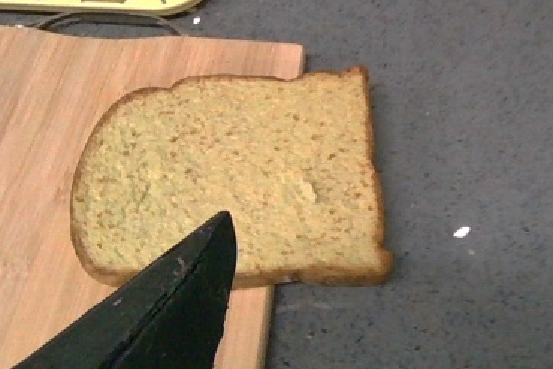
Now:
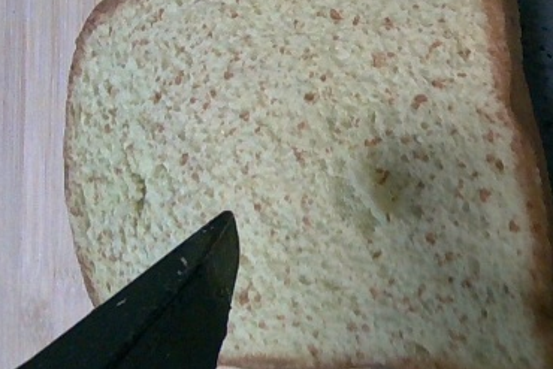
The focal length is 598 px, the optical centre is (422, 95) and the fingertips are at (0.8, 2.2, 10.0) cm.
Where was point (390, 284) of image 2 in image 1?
[308, 232]
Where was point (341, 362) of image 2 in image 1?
[275, 270]
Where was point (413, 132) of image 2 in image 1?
[327, 168]
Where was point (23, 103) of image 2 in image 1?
out of view
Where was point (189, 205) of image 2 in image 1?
[185, 195]
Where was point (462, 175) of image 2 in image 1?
[348, 187]
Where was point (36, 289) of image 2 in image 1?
out of view
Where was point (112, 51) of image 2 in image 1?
[142, 114]
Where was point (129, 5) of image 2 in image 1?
[163, 93]
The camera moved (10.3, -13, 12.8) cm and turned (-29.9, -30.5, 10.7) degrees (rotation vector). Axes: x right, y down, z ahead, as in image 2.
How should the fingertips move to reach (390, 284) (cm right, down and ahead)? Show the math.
Match in image 1: (308, 232)
Lens distortion: small
With the camera's turn undone = (308, 232) rotated by (29.9, 30.5, -10.7) degrees = (641, -108)
Parallax in y = -108 - 284 = -392 px
Pixels from centre = -108 - 95 = -203 px
Depth = (focal length * move down - pixels from centre * move ahead) / parallax = (598 * (-13) - (-203) * 12.8) / (-392) = (-7774 - (-2598.4)) / (-392) = -5175.6 / (-392) = 13.2 cm
Right of the camera = (x - centre x) * depth / focal length = (390 - 422) * 13.2 / 598 = -0.7 cm
Down from the camera = (y - centre y) * depth / focal length = (284 - 95) * 13.2 / 598 = 4.2 cm
From the fingertips = (right, down, depth) - fingertips = (-0.7, 4.2, 13.2) - (0.8, 2.2, 10.0) = (-1.5, 2.0, 3.2) cm
Would closing now pinch that exact spot? no
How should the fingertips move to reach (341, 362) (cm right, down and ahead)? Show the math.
Match in image 1: (275, 270)
Lens distortion: small
With the camera's turn undone = (275, 270) rotated by (29.9, 30.5, -10.7) degrees = (612, -62)
Parallax in y = -62 - 362 = -424 px
Pixels from centre = -62 - 95 = -157 px
Depth = (focal length * move down - pixels from centre * move ahead) / parallax = (598 * (-13) - (-157) * 12.8) / (-424) = (-7774 - (-2009.6)) / (-424) = -5764.4 / (-424) = 13.6 cm
Right of the camera = (x - centre x) * depth / focal length = (341 - 422) * 13.6 / 598 = -1.8 cm
Down from the camera = (y - centre y) * depth / focal length = (362 - 95) * 13.6 / 598 = 6.1 cm
From the fingertips = (right, down, depth) - fingertips = (-1.8, 6.1, 13.6) - (0.8, 2.2, 10.0) = (-2.6, 3.9, 3.6) cm
Would closing now pinch that exact spot? no
